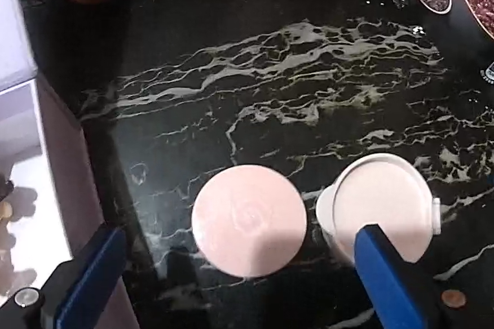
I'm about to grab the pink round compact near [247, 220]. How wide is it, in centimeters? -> 5.0
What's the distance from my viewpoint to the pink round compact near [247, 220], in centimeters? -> 14.6
